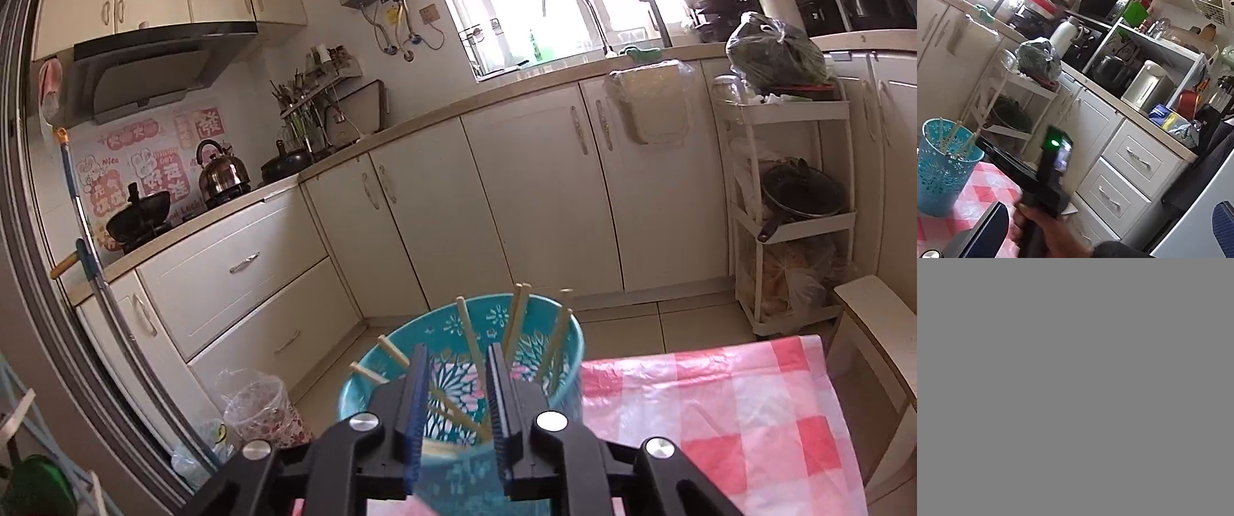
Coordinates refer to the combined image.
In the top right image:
1. In this image, which is closer: the surface at (x=1024, y=217) or the surface at (x=1091, y=163)?
The surface at (x=1024, y=217).
2. depth of the surface at (x=1168, y=21)
1.641 meters.
3. Is the surface at (x=992, y=188) less than 0.99 meters from the camera?
Yes.
4. Camera distance of the surface at (x=1020, y=36)?
1.324 meters.
5. how far the surface at (x=1024, y=217) from the surface at (x=1091, y=163)
0.858 meters.
6. How far does the surface at (x=1045, y=247) lie from the point of view of this shot?
0.343 meters.
7. Please report the distance between the lens and the surface at (x=1225, y=87).
1.244 meters.
